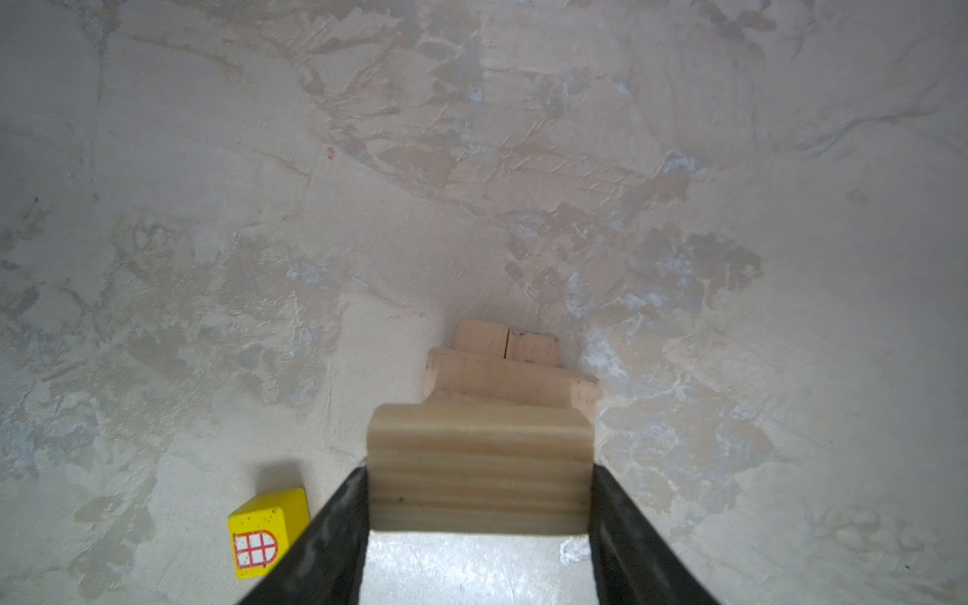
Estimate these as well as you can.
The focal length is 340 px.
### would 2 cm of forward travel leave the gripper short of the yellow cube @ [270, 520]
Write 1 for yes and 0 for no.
1

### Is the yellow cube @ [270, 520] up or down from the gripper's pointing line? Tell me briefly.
It's down.

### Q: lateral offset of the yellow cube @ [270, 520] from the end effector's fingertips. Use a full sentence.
I need to move sideways to line up with the yellow cube @ [270, 520], and the move is 9.8 cm to the left.

